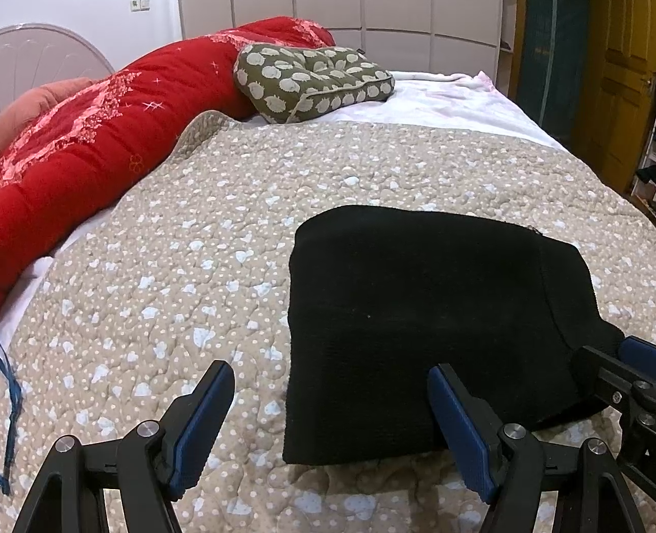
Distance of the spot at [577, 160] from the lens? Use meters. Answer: 0.480m.
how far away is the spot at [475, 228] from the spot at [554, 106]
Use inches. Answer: 132.6in.
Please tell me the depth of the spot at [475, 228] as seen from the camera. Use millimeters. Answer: 187mm.
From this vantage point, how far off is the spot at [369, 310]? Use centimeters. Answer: 14.8cm.
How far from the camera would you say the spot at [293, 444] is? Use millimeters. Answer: 114mm.
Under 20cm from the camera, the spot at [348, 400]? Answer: Yes.
